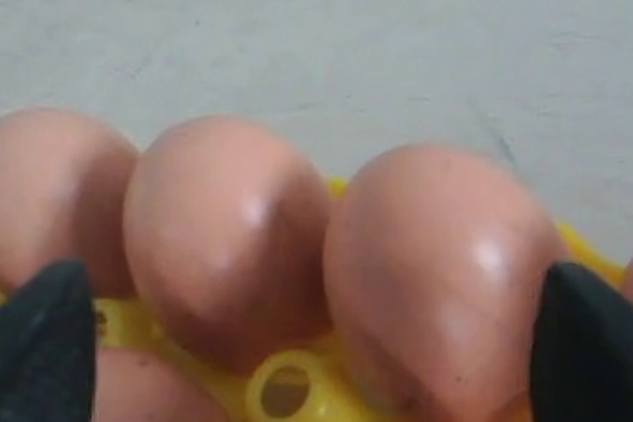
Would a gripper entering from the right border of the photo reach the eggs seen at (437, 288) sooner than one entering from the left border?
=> yes
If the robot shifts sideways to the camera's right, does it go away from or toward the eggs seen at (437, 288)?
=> toward
